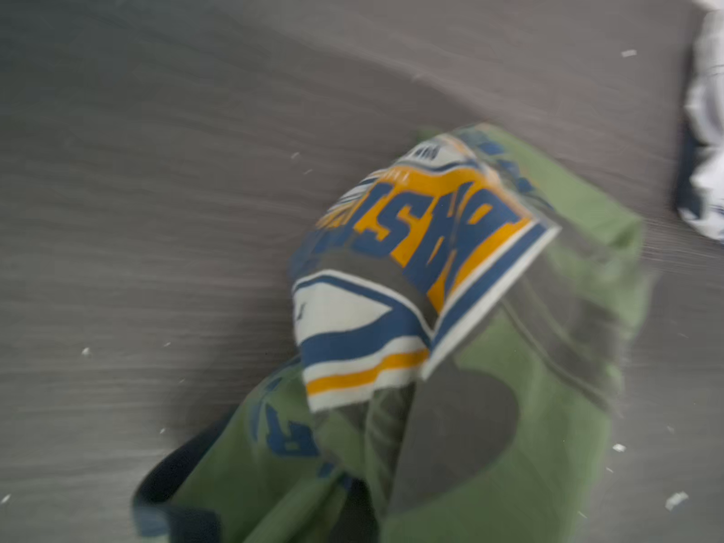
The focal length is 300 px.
Who's farther from the camera here, the point at (x=703, y=222) or the point at (x=92, y=172)? the point at (x=703, y=222)
Who's farther from the camera here, the point at (x=84, y=21) or the point at (x=629, y=482)? the point at (x=629, y=482)
Who's farther from the camera here, the point at (x=149, y=306) or the point at (x=399, y=82)? the point at (x=399, y=82)
the depth at the point at (x=599, y=113)? approx. 28.8 centimeters
How far apart are the point at (x=92, y=172) and the point at (x=599, y=113) in real space, point to point? approx. 42.5 centimeters
